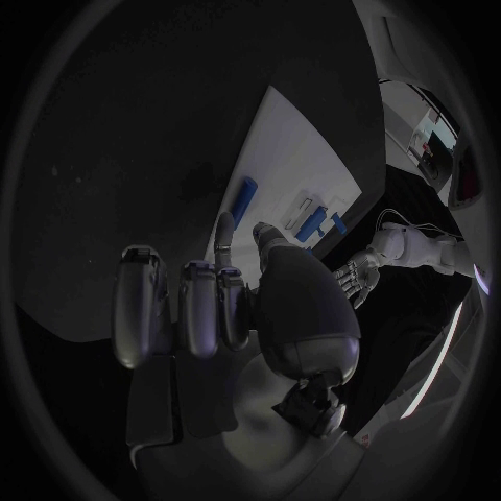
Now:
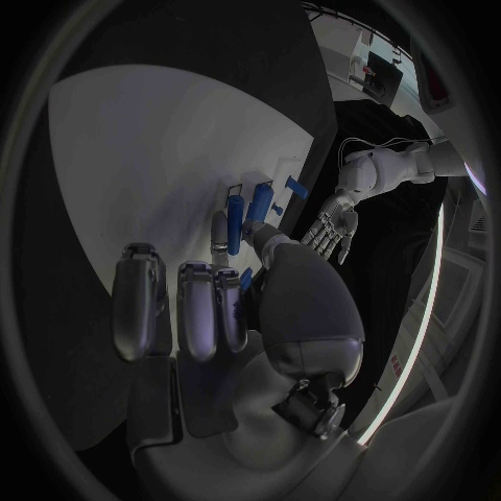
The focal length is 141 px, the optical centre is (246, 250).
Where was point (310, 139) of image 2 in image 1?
[358, 191]
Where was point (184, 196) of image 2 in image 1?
[278, 188]
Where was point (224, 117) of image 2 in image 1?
[318, 155]
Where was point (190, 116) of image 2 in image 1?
[304, 145]
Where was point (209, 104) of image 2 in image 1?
[314, 144]
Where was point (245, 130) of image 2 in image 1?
[324, 168]
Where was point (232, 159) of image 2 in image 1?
[310, 181]
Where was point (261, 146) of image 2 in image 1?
[327, 182]
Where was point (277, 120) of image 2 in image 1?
[343, 169]
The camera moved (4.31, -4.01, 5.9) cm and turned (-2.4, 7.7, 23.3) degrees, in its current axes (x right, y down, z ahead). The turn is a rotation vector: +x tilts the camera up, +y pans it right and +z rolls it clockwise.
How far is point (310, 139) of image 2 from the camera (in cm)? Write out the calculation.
Same point in image 1: (358, 191)
Lens distortion: too large to triangulate
Depth by eye ≈ 28.8 cm
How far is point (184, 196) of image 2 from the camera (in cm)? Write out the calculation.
Same point in image 1: (278, 188)
Lens distortion: too large to triangulate
Depth by eye ≈ 11.3 cm
